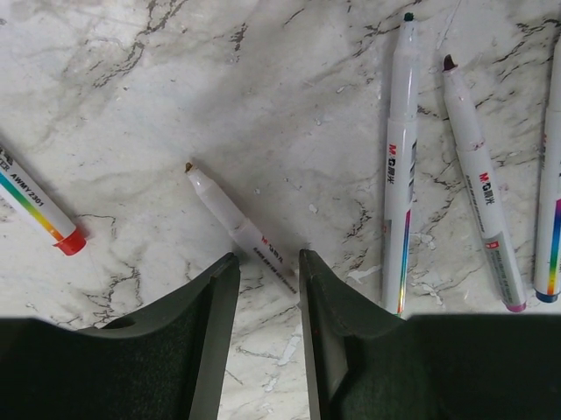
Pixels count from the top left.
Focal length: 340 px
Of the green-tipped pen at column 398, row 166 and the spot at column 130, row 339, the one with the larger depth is the green-tipped pen at column 398, row 166.
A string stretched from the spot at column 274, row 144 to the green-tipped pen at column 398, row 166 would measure 4 centimetres.
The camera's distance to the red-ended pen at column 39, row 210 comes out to 12 centimetres.
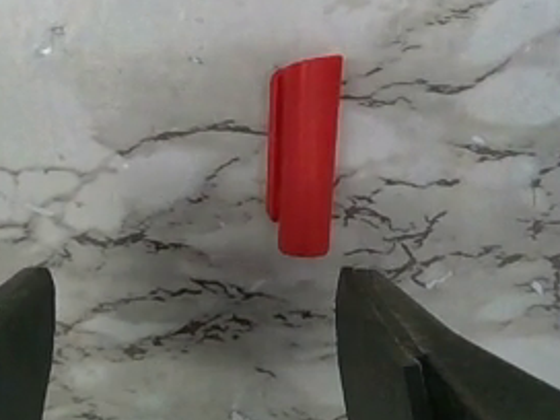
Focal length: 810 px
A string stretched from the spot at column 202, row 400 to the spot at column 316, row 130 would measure 7 centimetres.
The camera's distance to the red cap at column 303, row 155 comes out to 17 centimetres.
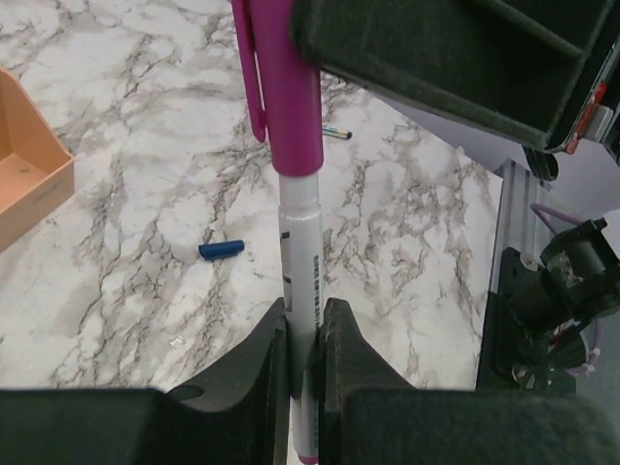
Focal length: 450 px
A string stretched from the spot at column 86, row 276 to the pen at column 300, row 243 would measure 31 centimetres.
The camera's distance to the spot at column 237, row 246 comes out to 42 centimetres.
